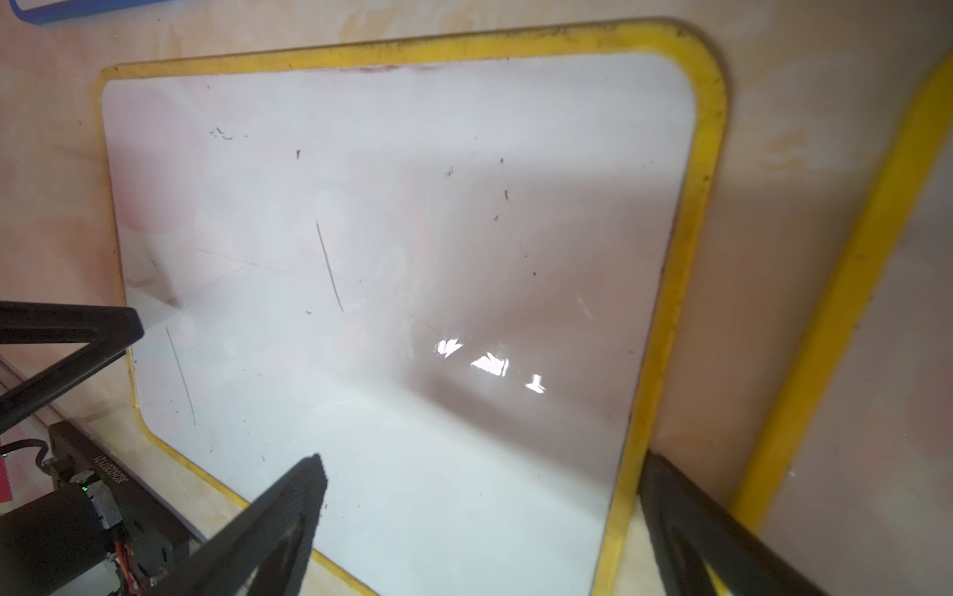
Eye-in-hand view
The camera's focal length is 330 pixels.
Tell me how to nudge the arm so it's aiming right at the yellow-rimmed whiteboard near x=405, y=222. 1.0 inches to the left, 2.2 inches up.
How far apart sideways are the gripper tips and the yellow strip near x=666, y=40, and in what direction? 1.8 inches to the right.
How far in front of the tool tip does the yellow strip near x=666, y=40 sit along the gripper's axis, ignoring sideways offset? About 1.4 inches.
Would the yellow-rimmed whiteboard near x=405, y=222 remain out ahead of the end effector after it moves 1 inch forward? Yes.
